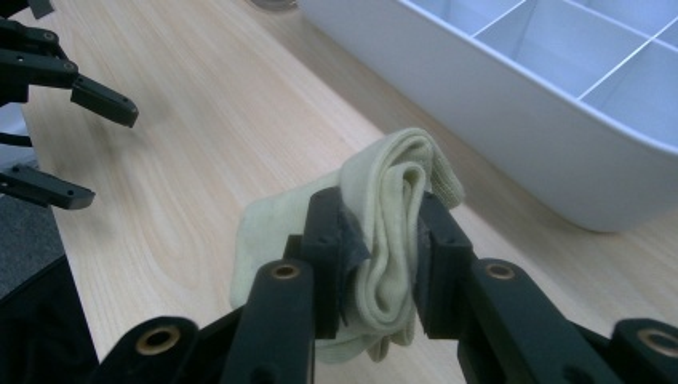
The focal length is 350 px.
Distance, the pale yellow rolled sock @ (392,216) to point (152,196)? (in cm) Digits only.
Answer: 20.9
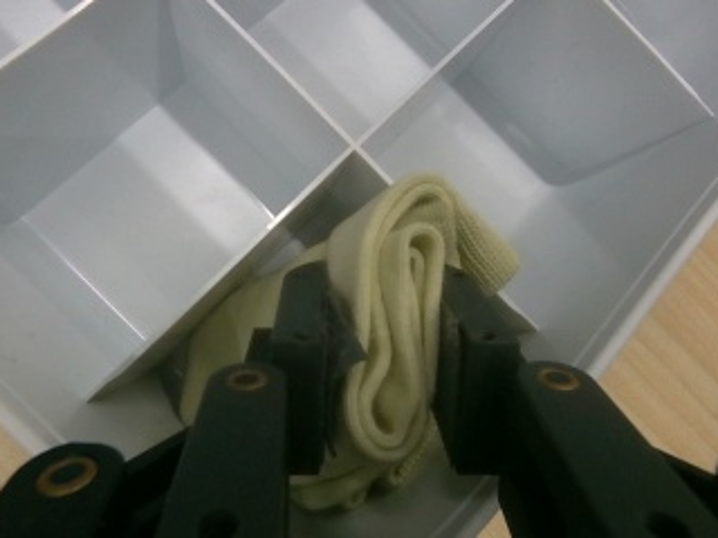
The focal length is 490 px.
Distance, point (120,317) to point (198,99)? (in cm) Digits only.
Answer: 7.4
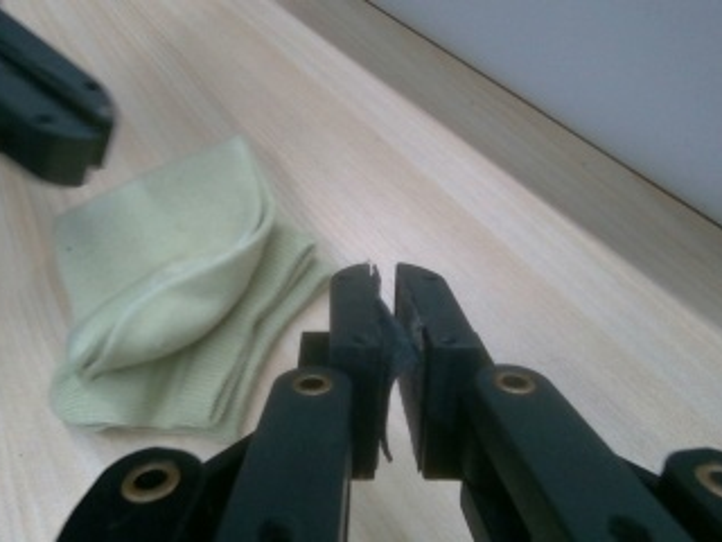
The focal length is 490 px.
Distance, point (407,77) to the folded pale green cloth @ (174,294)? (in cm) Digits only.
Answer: 13.8
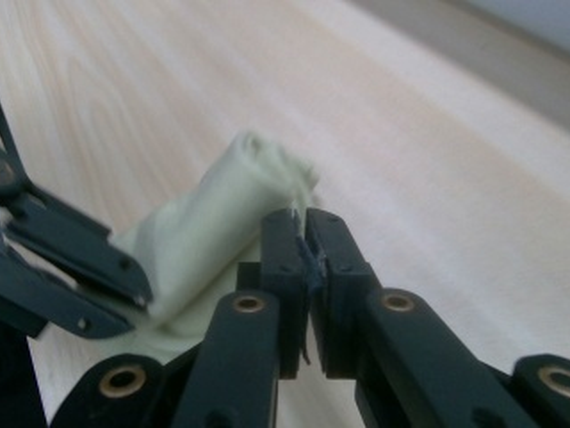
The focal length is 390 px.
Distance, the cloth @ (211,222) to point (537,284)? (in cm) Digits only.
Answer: 10.5
